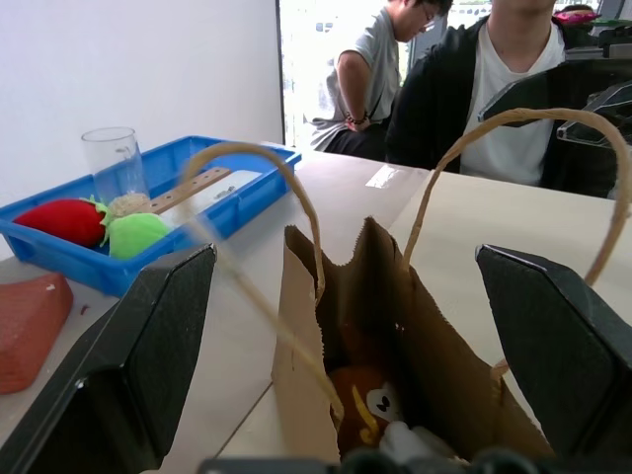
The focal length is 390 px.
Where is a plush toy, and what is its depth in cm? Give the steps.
Pixel: (132, 232)
Edge pixels: (109, 247), (157, 216)
Span in the image = sqrt((157 - 109)^2 + (247 - 216)^2) = 57 px
Physical span ≈ 6.2 cm
Depth = focal length * physical span / span in the image = 390 * 6.2 / 57 = 42.4 cm
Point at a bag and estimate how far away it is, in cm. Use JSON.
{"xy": [378, 280], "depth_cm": 27.2}
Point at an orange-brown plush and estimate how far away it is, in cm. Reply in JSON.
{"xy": [367, 395], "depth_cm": 26.4}
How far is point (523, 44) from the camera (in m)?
0.842
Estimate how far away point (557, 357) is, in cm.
7.1
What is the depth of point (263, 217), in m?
0.588
